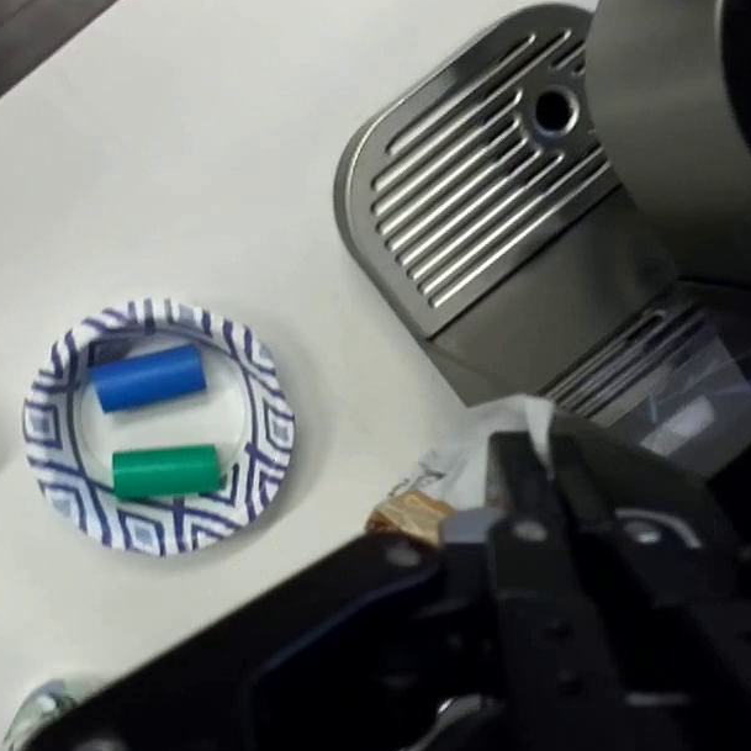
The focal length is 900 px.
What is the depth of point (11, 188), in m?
0.508
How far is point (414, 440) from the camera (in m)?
0.588
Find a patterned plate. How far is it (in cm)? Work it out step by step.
Location: (158, 527)
Edge pixels: (34, 474), (278, 381)
Apparent size = √((278 - 34)² + (474 - 381)²) = 261 px
Real size ≈ 14.6 cm
Depth = focal length · real size / apparent size = 900 · 14.6 / 261 = 50.3 cm
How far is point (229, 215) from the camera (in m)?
0.535
